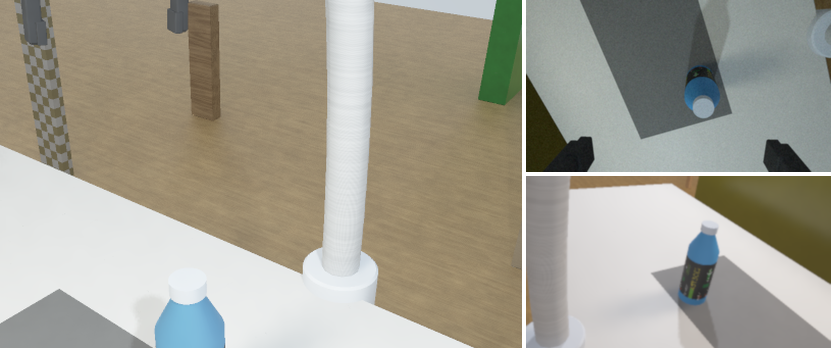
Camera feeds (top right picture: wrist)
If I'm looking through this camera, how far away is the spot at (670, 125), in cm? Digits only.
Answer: 49.6
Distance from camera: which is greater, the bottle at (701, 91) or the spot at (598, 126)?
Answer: spot at (598, 126)
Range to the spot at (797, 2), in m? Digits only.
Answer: 0.405
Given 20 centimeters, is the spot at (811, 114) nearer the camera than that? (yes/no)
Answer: no
